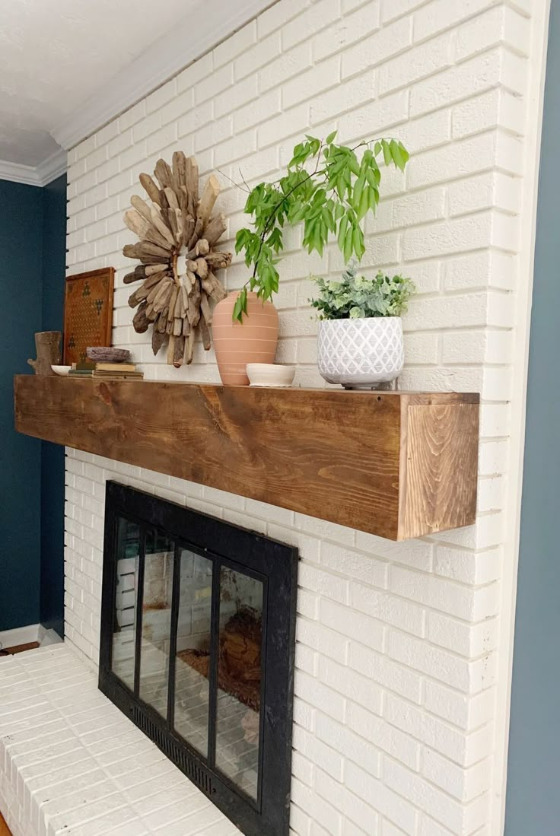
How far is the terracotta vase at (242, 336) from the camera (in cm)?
151.9
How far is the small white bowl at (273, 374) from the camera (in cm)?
138.8
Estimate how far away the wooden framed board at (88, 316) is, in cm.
258.0
